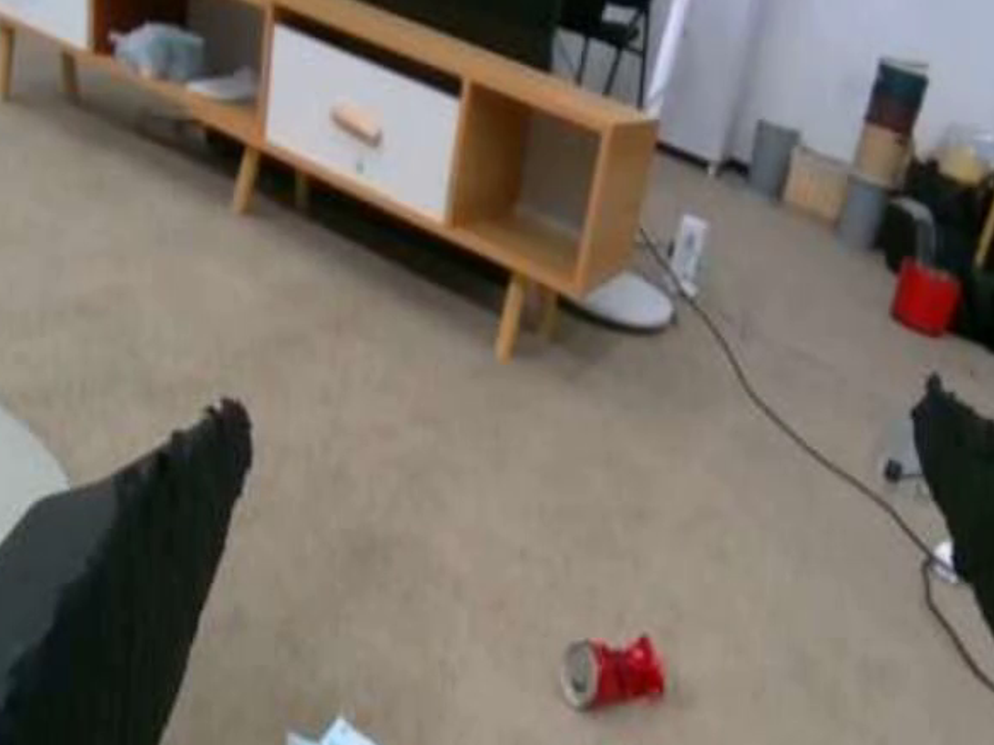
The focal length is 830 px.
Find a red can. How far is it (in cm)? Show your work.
Pixel: (611, 670)
Edge pixels: (563, 678), (665, 667)
Span in the image = sqrt((665 - 563)^2 + (678 - 667)^2) = 103 px
Actual span ≈ 11.9 cm
Distance = focal length * actual span / span in the image = 830 * 11.9 / 103 = 95.9 cm
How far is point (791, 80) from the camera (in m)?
4.248
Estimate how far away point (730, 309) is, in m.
2.334
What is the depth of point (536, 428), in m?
1.456
